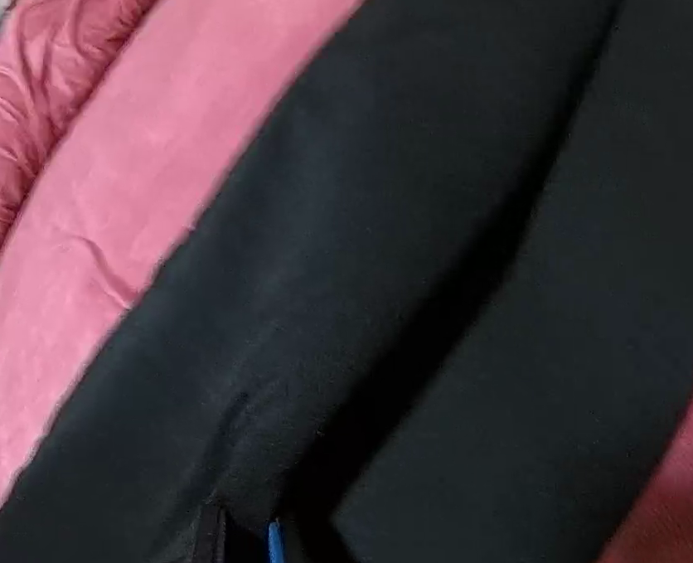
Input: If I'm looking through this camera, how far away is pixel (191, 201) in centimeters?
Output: 27.3
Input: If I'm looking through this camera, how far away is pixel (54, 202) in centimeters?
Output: 62.7
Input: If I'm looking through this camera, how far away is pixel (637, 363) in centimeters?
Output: 9.4
